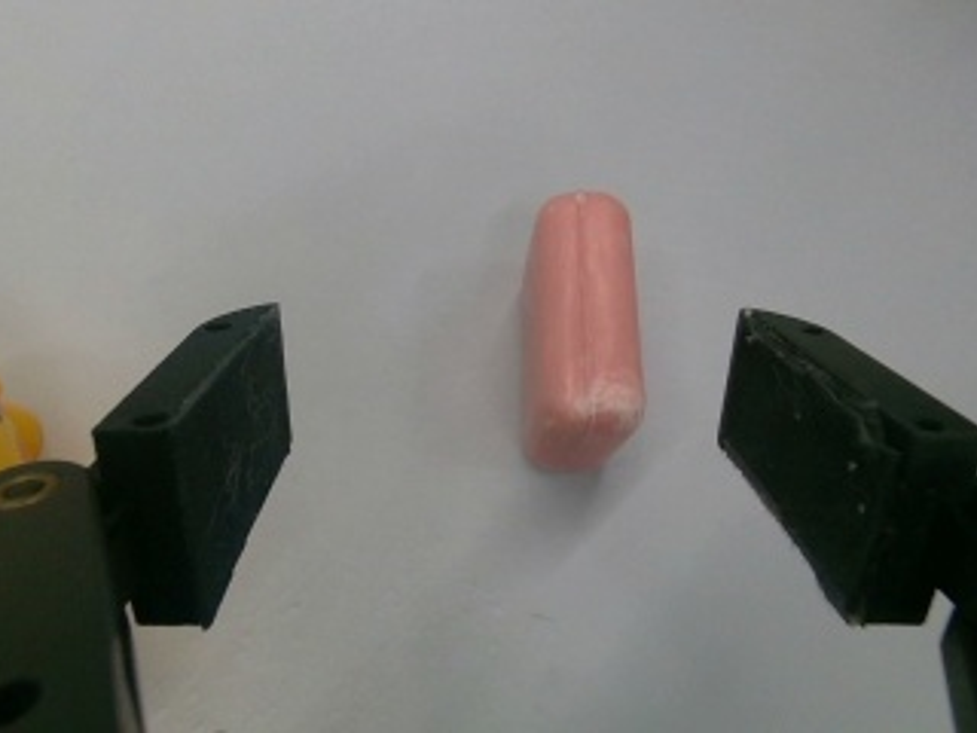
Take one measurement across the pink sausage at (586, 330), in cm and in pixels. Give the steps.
Real size ≈ 3.2 cm
Endpoints: (527, 332), (637, 330)
Size in pixels = √((637 − 527)² + (332 − 330)²) = 110 px
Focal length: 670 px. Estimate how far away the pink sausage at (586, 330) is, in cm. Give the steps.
Distance from the camera = focal length × real size / size in pixels = 670 × 3.2 / 110 = 19.5 cm
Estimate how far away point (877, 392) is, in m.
0.080
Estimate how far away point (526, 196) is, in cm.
26.7
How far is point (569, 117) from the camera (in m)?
0.283
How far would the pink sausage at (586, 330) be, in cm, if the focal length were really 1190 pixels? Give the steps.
Distance from the camera = focal length × real size / size in pixels = 1190 × 3.2 / 110 = 34.6 cm
